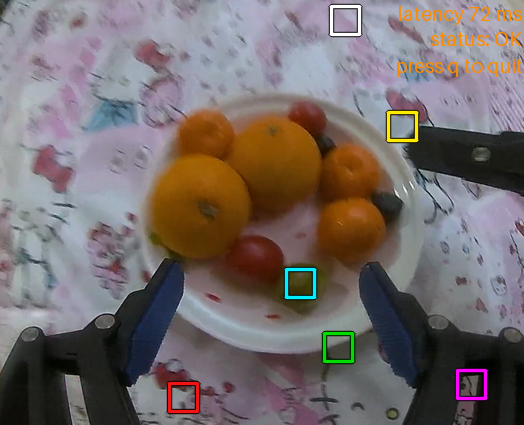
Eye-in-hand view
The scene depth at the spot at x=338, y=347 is 171 mm.
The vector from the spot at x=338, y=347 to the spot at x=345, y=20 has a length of 357 mm.
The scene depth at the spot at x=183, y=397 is 152 mm.
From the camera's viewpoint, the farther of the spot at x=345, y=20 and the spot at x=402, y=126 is the spot at x=345, y=20.
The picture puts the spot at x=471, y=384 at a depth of 136 mm.
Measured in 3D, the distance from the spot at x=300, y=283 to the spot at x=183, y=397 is 109 mm.
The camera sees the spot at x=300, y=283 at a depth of 163 mm.
